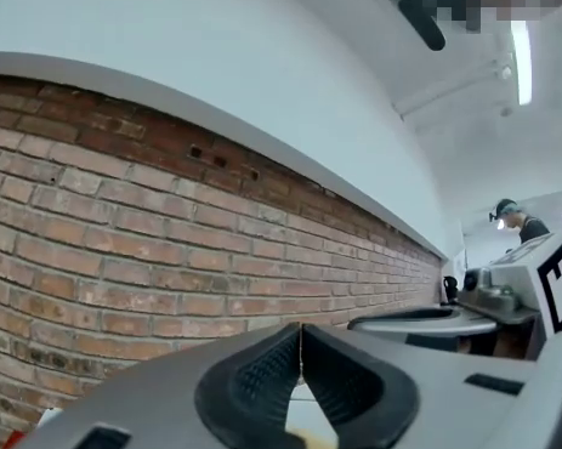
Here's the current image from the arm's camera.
Depth of the spot at (265, 209) from the viewer? (Unit: mm)
610
For the log: distance between the spot at (448, 183) and the spot at (192, 238)? (Unit: mm)
3777
Estimate depth: the spot at (455, 169). (Unit: mm)
2397
Which is more close to camera, the spot at (265, 227) or the spot at (455, 271)?
spot at (265, 227)
